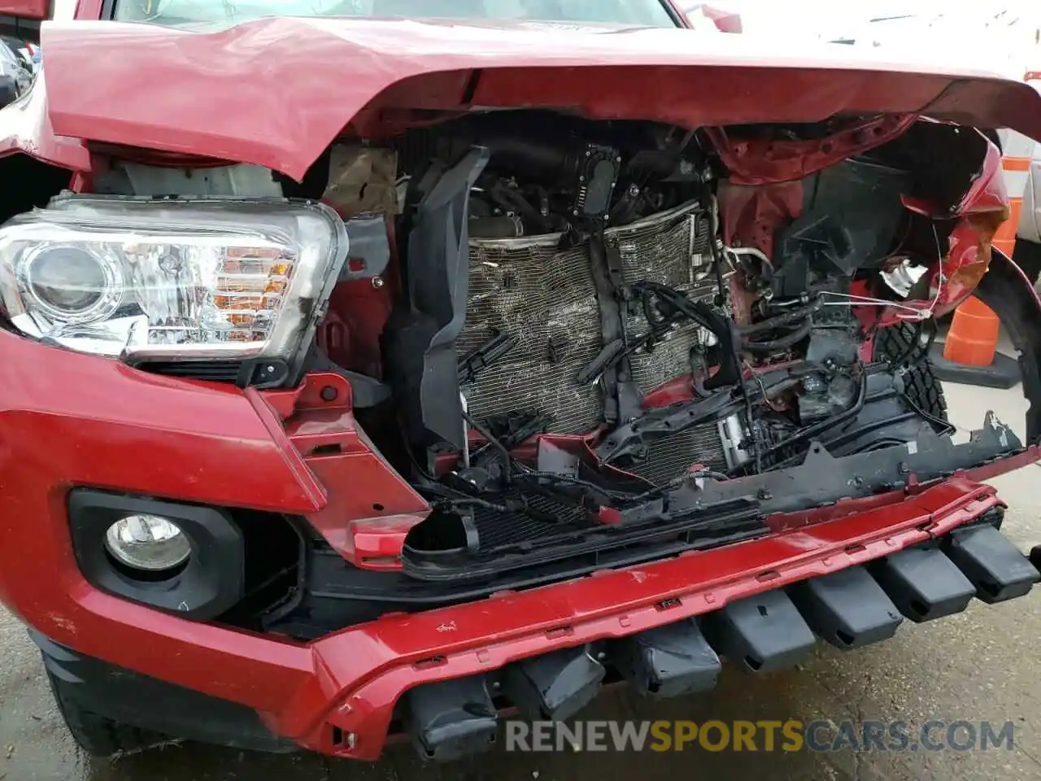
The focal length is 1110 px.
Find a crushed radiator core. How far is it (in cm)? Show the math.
Pixel: (572, 315)
Edge pixels: (462, 387), (706, 242)
Apparent span = √((706 − 462)² + (387 − 242)²) = 284 px
Actual span ≈ 47.2 cm
Depth = focal length × actual span ÷ apparent span = 1110 × 47.2 ÷ 284 = 184.5 cm
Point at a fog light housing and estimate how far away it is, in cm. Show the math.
Pixel: (158, 551)
Edge pixels: (69, 520), (244, 582)
Apparent span = √((244 − 69)² + (582 − 520)²) = 186 px
Actual span ≈ 22.4 cm
Depth = focal length × actual span ÷ apparent span = 1110 × 22.4 ÷ 186 = 133.7 cm
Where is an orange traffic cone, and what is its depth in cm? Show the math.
Pixel: (974, 350)
Edge pixels: (961, 304), (986, 386)
Apparent span = √((986 − 961)² + (386 − 304)²) = 86 px
Actual span ≈ 27.6 cm
Depth = focal length × actual span ÷ apparent span = 1110 × 27.6 ÷ 86 = 356.2 cm
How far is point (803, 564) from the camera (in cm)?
153.1
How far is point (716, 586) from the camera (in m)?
1.468
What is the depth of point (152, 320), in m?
1.301
